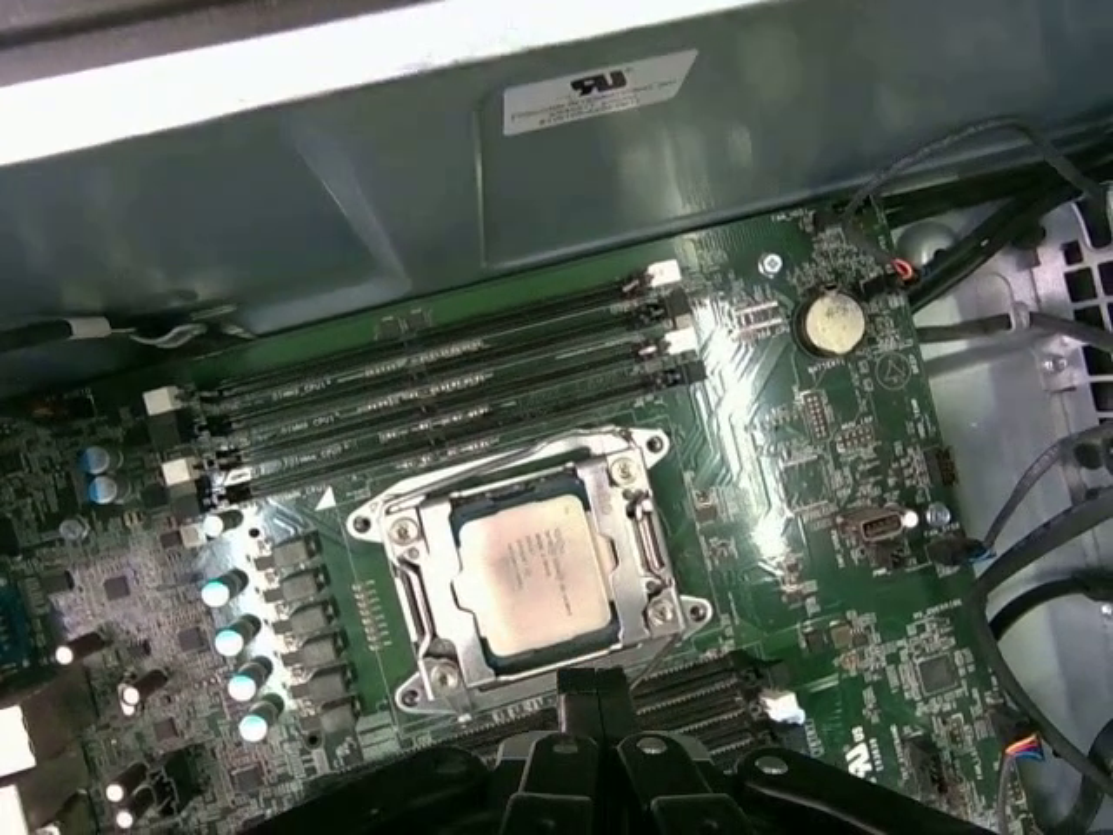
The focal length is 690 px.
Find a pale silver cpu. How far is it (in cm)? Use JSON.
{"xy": [527, 555], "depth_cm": 20.8}
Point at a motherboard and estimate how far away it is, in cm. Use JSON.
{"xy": [319, 552], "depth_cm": 21.0}
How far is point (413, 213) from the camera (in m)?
0.143
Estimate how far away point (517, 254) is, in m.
0.201
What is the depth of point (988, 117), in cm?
18.3
